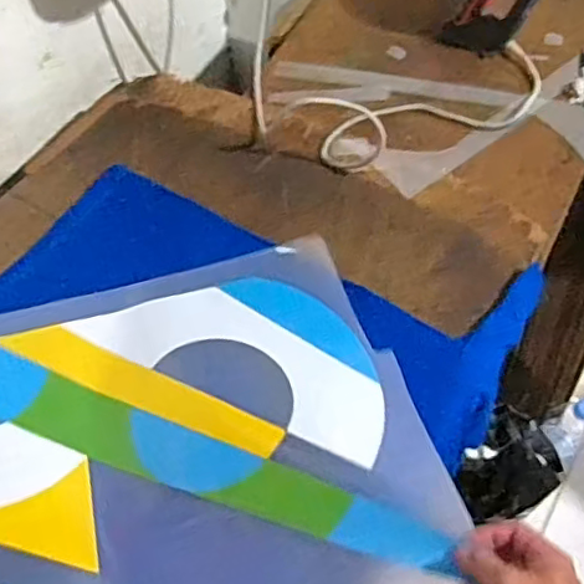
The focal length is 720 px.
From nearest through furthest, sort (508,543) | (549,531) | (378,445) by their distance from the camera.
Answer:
1. (508,543)
2. (378,445)
3. (549,531)

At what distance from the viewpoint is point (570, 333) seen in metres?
1.282

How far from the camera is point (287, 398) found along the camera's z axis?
2.249 ft

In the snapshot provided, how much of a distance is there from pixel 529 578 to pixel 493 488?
580mm

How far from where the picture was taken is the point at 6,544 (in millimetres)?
616

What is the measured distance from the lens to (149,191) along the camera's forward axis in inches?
34.18

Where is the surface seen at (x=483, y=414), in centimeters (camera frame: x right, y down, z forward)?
(20.6, 13.3, 76.9)

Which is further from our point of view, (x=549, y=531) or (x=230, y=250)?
(x=549, y=531)

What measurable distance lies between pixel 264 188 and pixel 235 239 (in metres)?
0.113

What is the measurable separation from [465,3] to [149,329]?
61.7cm

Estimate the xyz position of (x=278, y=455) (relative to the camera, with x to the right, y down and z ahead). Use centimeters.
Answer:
(-1.2, 15.0, 64.8)

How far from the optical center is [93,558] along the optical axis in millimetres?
624

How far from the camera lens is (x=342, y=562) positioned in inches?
23.62

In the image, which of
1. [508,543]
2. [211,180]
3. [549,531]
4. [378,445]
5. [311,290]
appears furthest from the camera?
[549,531]

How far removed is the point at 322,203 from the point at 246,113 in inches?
7.05

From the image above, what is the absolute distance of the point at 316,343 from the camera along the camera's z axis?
0.759 metres

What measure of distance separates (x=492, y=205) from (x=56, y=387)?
536 mm

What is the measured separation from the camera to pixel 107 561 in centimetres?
62.4

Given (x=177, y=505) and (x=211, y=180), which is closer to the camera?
(x=177, y=505)

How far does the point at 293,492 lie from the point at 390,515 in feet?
0.289

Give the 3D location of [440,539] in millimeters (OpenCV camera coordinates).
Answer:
(122, 205, 584)

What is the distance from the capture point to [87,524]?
64.3 centimetres
